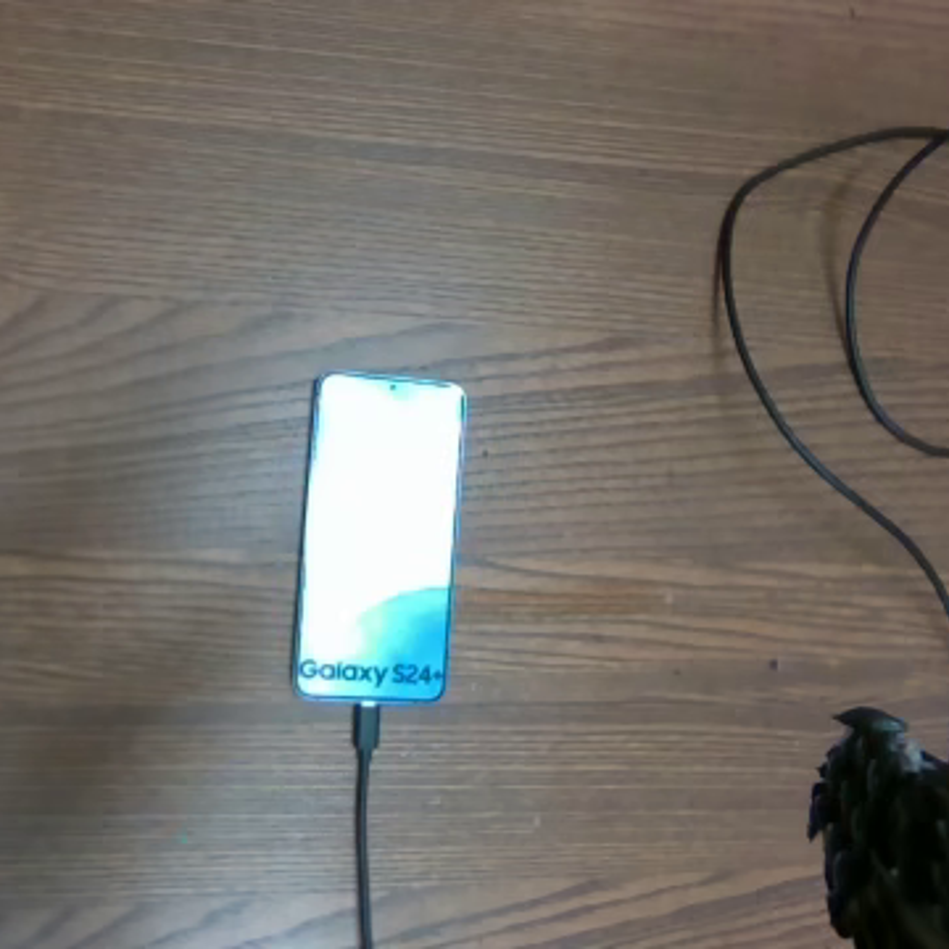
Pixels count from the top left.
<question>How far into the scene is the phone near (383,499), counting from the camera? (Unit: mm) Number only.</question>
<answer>419</answer>
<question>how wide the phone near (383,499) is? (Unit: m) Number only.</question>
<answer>0.074</answer>
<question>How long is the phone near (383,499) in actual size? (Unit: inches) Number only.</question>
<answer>6.1</answer>
